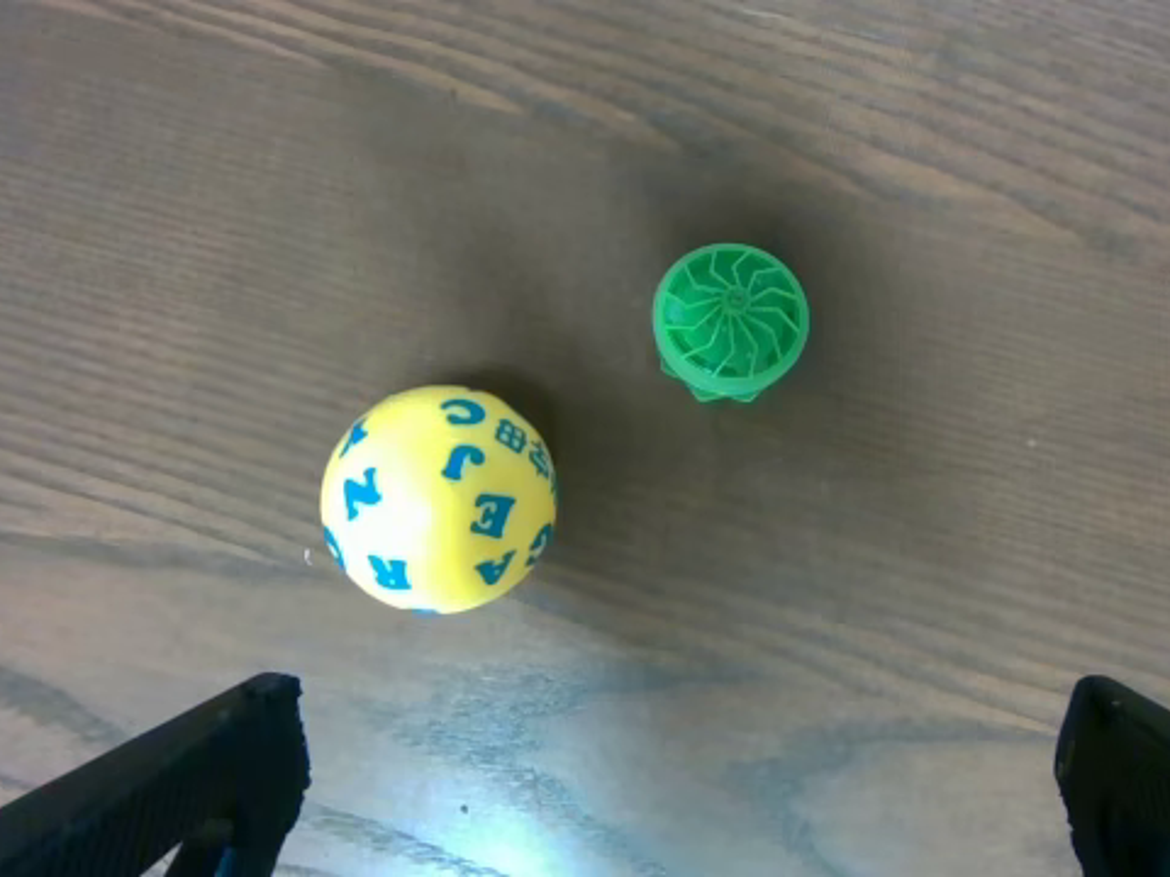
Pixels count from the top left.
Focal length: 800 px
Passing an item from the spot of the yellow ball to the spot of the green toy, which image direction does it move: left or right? right
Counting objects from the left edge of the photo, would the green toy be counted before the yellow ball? no
